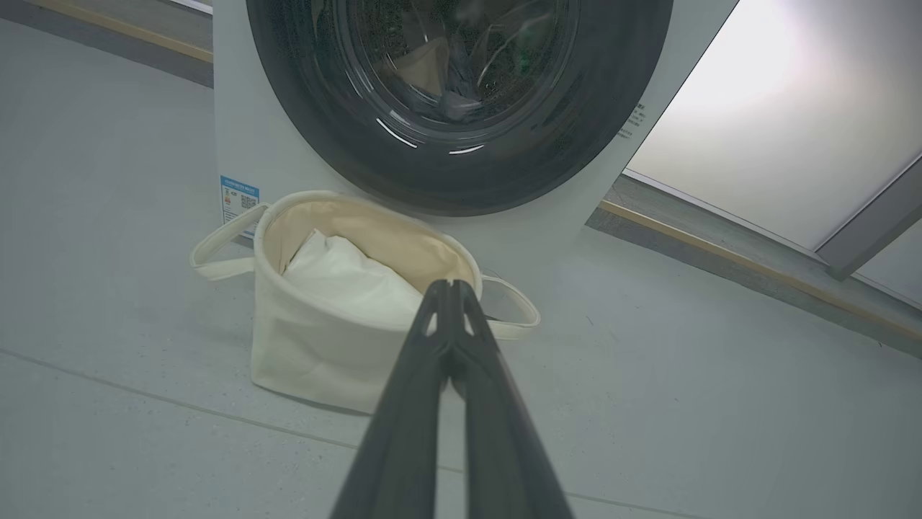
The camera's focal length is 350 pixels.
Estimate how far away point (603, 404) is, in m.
0.692
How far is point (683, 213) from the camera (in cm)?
146.6
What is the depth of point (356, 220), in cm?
58.6
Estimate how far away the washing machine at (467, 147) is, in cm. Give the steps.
True span ≈ 63.6 cm
Endpoints: (217, 147), (637, 147)
Apparent span = 637 - 217 = 420 px
Distance from the camera = focal length · true span / apparent span = 350 · 63.6 / 420 = 53.0 cm
